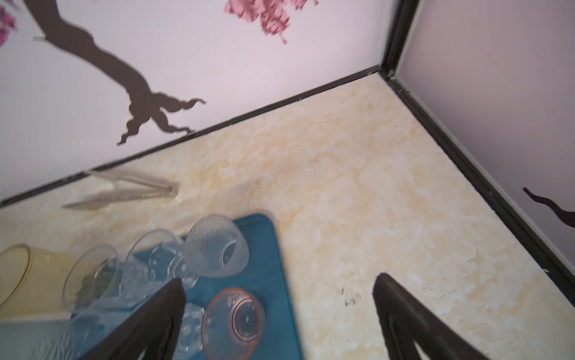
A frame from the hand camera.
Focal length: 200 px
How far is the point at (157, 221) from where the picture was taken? 42.1 centimetres
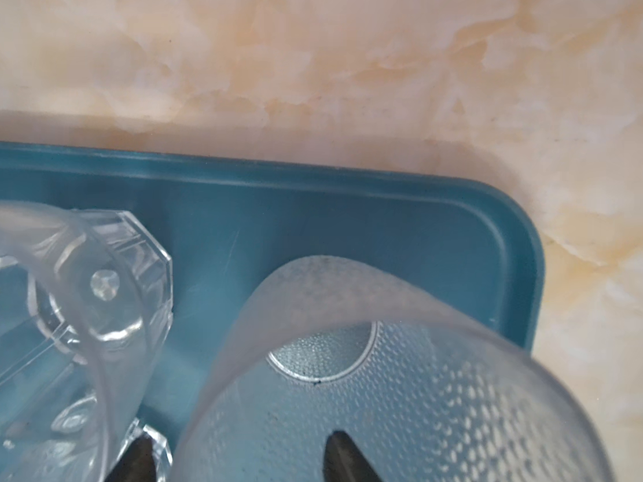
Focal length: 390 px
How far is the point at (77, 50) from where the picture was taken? 13.9 centimetres
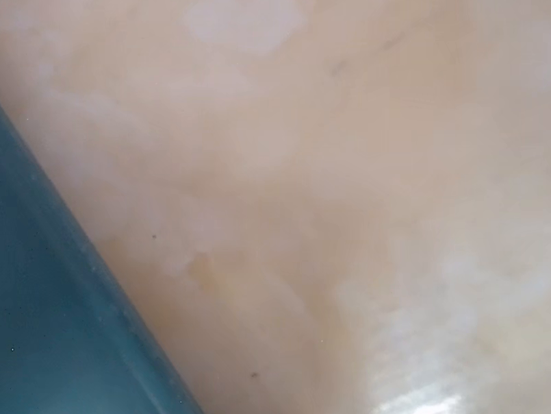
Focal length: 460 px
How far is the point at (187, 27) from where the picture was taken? 8.7 centimetres
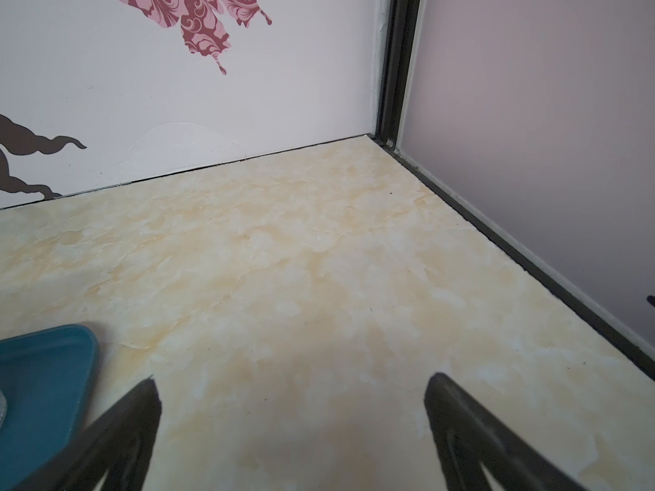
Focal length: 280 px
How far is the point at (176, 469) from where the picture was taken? 15.0 centimetres
